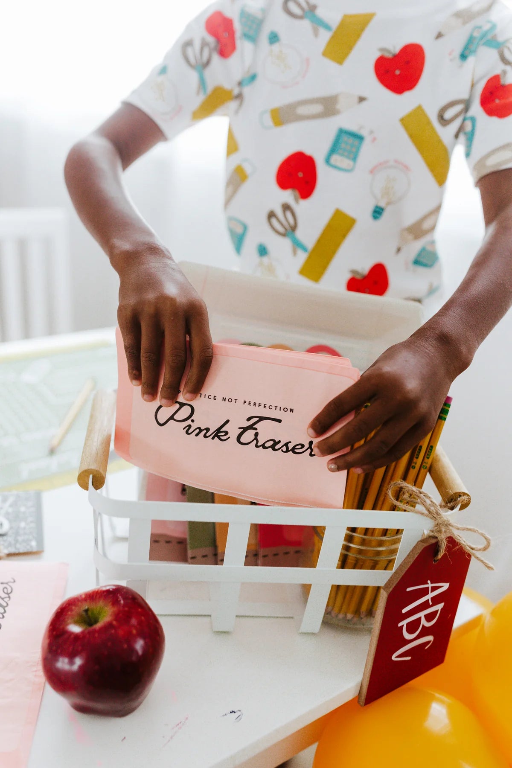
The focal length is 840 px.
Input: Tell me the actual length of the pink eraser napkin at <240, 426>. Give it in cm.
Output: 16.9 cm
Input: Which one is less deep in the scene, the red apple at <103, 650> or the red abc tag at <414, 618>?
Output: the red apple
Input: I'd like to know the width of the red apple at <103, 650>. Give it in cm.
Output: 7.5 cm
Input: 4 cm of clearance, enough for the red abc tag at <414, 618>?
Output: no
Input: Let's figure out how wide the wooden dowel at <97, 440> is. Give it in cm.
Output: 1.8 cm
